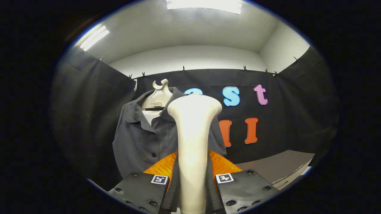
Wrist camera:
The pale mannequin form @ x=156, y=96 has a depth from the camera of 38.1 cm.
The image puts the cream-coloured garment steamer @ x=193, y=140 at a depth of 11.2 cm.
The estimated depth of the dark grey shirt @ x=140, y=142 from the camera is 29.4 cm.
